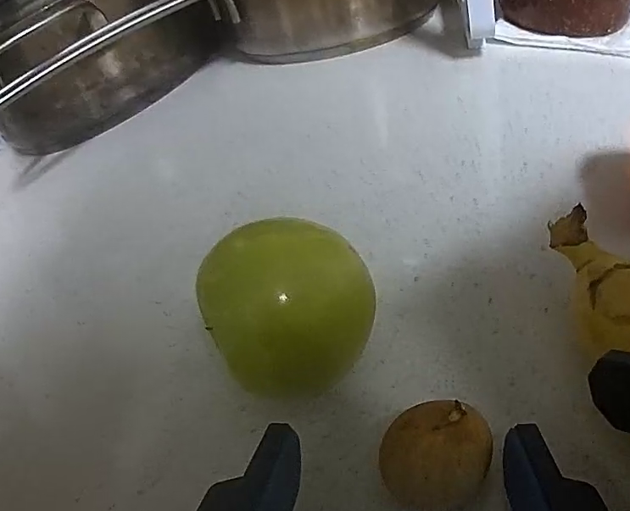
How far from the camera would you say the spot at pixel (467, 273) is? About 16 centimeters
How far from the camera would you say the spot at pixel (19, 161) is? About 35 centimeters
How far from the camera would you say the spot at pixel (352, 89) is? About 27 centimeters
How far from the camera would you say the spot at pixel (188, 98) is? About 32 centimeters
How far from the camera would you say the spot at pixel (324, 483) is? About 13 centimeters
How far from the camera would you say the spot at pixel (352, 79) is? About 28 centimeters
